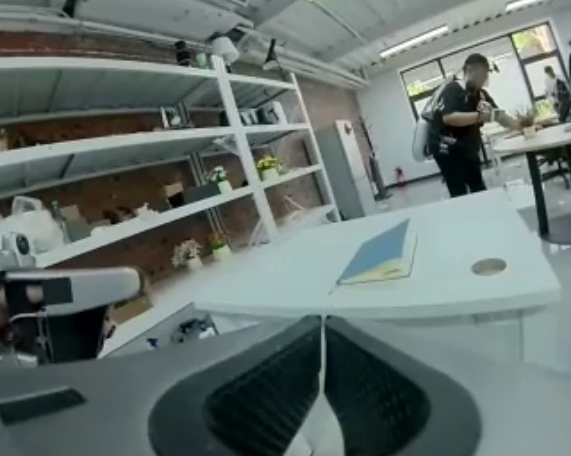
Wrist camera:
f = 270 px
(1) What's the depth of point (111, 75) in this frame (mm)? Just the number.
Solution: 1242
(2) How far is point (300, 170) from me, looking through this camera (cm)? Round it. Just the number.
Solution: 233
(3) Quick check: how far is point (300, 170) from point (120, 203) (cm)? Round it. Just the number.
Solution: 144
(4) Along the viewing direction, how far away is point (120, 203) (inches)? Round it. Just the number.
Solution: 69
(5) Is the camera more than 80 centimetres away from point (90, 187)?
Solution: yes
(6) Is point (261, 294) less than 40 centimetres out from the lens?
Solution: no
